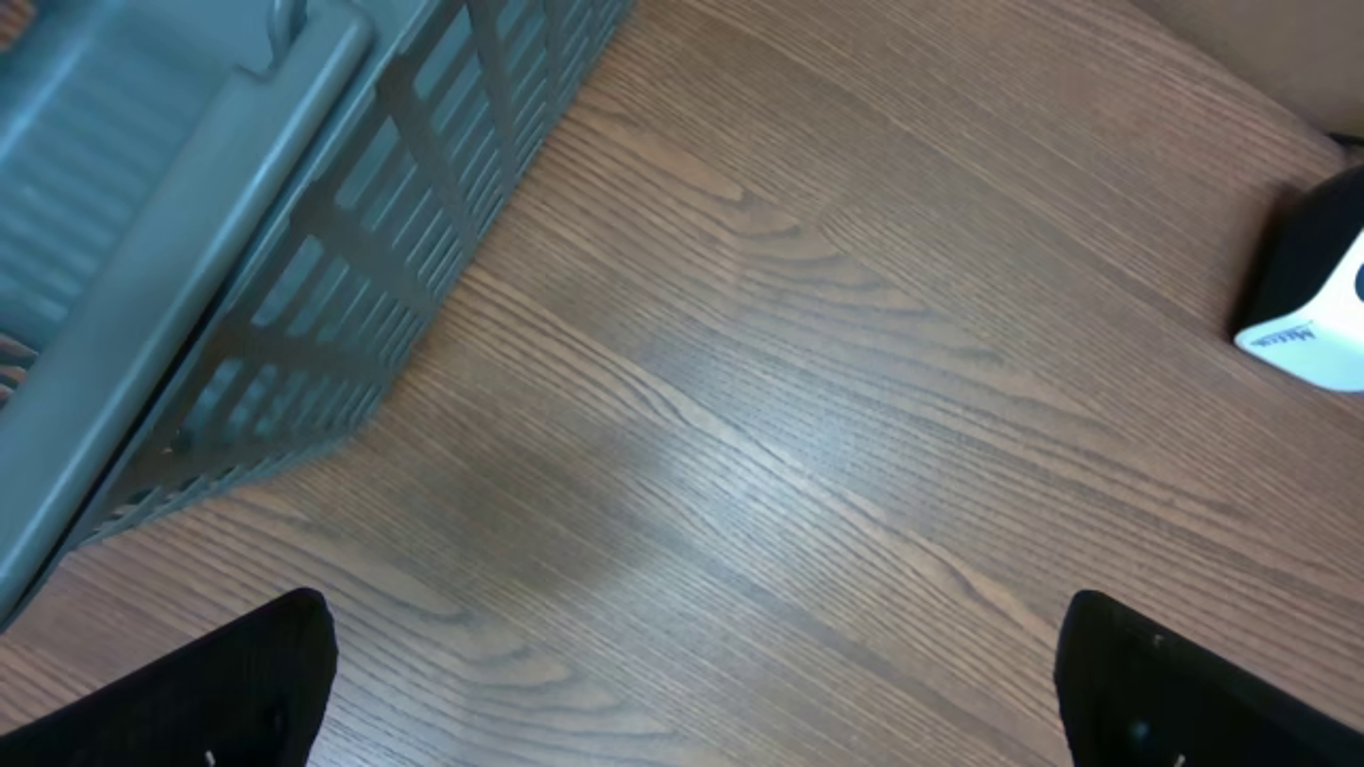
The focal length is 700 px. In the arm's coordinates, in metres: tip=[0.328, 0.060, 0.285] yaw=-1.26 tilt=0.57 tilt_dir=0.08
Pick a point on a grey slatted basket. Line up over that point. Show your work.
Grey slatted basket: at (229, 331)
Spot straight below the gripper: (606, 497)
Gap right in the image ≈ -0.093 m
Gap up in the image ≈ 0.051 m
Image right, in the arm's axes = (cos(yaw), sin(yaw)) = (cos(-1.26), sin(-1.26)) = (0.306, -0.952)
Image up, in the arm's axes = (-sin(yaw), cos(yaw)) = (0.952, 0.306)
Move = gap right × image right + gap up × image up = -0.093 × (0.306, -0.952) + 0.051 × (0.952, 0.306) = (0.020, 0.104) m
Target = tip + move = (0.328, 0.060) + (0.020, 0.104) = (0.348, 0.164) m
Distance to move = √(0.020² + 0.104²) = 0.106 m
Lined up to begin with (within 0.02 m)? 0.106 ≥ 0.02, so no
